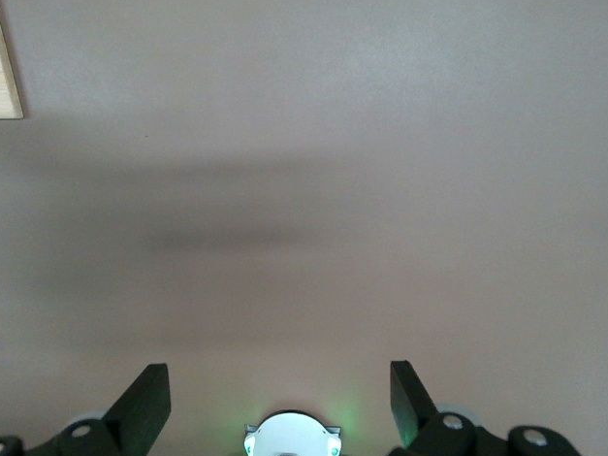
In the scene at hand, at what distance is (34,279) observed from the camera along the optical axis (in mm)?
654

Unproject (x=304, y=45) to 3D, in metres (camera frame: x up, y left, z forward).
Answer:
(0.251, -0.001, 0.515)

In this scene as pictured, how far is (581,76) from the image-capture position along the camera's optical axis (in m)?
0.51

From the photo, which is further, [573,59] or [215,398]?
[215,398]

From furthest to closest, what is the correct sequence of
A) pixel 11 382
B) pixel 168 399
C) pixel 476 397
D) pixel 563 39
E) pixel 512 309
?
pixel 11 382 > pixel 476 397 > pixel 512 309 > pixel 563 39 > pixel 168 399

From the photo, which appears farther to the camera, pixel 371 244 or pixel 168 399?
pixel 371 244

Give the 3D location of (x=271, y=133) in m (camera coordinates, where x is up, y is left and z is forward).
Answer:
(0.139, 0.048, 0.554)

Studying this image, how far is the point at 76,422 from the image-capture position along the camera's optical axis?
0.351ft

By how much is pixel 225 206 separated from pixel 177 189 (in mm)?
78

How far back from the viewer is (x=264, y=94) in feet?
1.77

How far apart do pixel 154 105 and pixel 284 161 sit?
8.16 inches

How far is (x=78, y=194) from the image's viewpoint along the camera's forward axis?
1.971 feet

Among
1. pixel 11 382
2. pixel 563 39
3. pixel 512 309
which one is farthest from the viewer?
pixel 11 382

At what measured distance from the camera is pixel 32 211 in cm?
61.4

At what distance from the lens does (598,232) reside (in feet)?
1.87

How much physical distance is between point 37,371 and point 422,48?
2.877 ft

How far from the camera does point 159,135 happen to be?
0.56 meters

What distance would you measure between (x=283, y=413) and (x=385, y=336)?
25.6 cm

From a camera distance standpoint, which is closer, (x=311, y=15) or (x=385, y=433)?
(x=311, y=15)

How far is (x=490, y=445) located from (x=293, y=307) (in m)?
0.55

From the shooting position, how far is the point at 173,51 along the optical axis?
527mm

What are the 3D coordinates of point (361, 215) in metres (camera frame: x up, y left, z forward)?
(0.019, -0.089, 0.586)

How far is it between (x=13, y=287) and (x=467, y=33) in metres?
0.84
